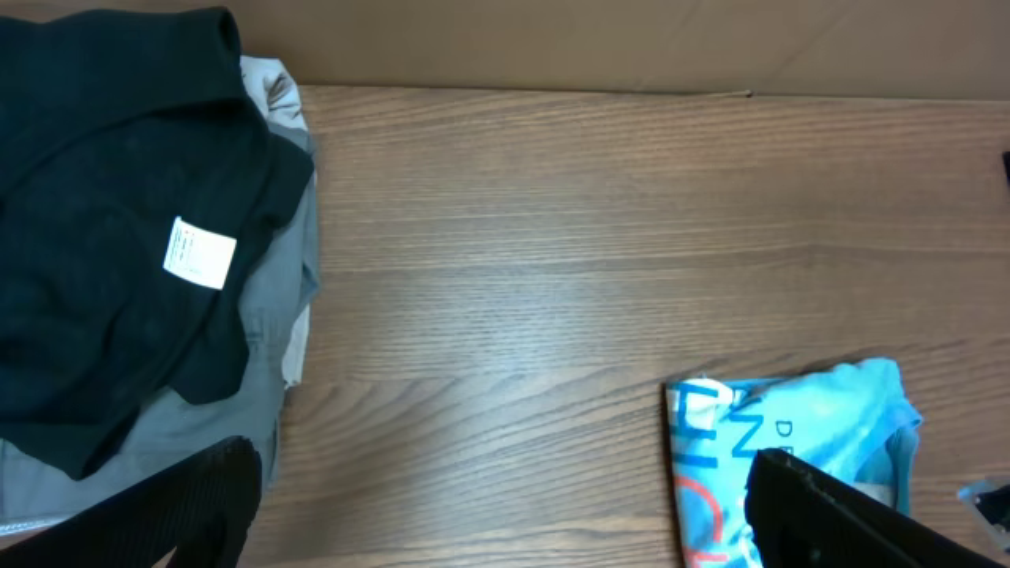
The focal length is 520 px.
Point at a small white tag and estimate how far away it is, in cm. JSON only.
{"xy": [201, 250], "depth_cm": 24.5}
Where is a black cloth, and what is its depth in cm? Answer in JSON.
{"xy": [138, 142], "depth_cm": 25.2}
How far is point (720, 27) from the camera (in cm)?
41.3
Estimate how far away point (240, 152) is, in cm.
26.3
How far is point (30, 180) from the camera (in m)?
0.246
